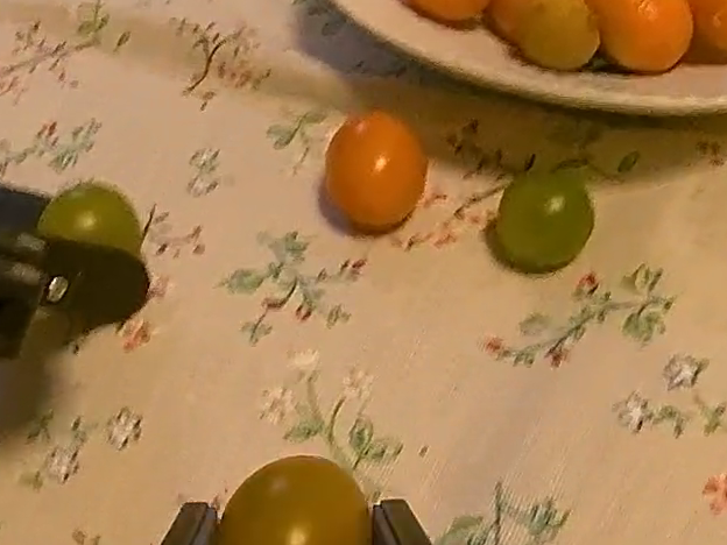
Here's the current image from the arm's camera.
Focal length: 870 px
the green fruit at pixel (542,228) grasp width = 1.1 inches.
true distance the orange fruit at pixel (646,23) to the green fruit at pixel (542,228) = 3.6 inches.
